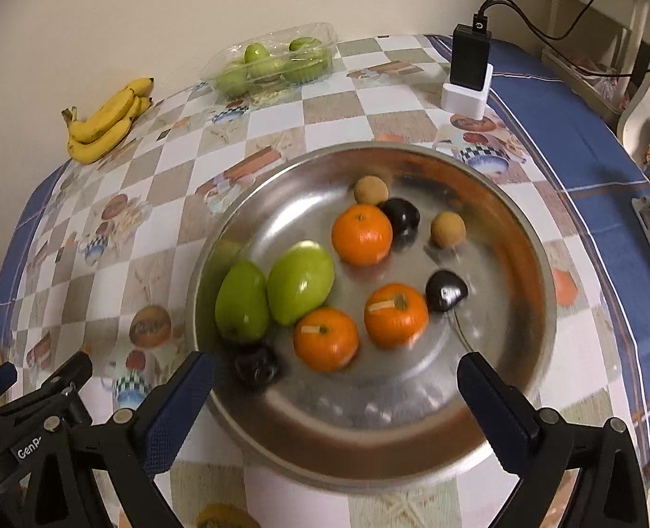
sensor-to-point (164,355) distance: 20 cm
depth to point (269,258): 22 cm
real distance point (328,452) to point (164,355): 15 cm
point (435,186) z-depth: 21 cm
